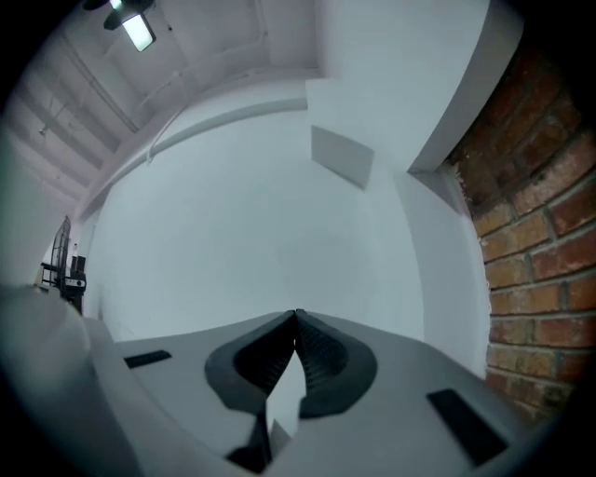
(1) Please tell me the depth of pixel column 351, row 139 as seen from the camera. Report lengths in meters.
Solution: I'd say 0.316 m.
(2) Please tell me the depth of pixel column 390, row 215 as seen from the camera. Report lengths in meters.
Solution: I'd say 0.289 m.
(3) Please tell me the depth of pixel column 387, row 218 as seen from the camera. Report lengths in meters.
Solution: I'd say 0.302 m.
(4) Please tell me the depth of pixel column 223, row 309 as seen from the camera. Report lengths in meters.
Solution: I'd say 0.350 m.
